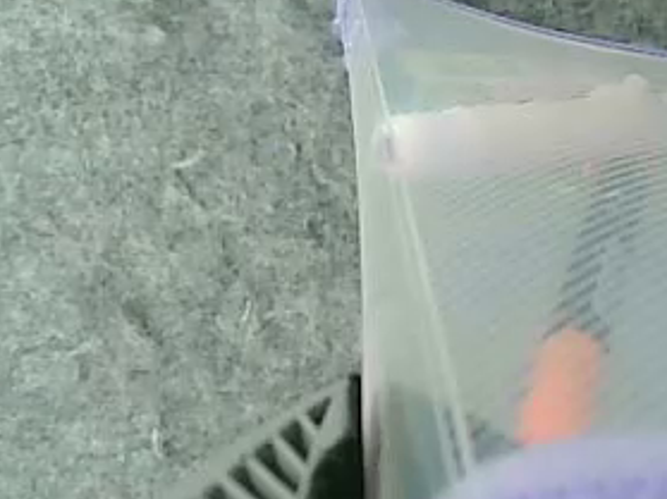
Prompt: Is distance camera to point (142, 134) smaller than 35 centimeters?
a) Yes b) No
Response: a

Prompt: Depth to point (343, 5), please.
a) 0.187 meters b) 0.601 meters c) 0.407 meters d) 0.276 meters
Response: d

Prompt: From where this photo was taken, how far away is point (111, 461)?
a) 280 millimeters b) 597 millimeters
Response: a

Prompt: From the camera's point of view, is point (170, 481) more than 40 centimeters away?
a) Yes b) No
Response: b

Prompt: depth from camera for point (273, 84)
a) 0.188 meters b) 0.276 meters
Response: b

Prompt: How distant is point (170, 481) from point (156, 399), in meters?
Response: 0.021 meters

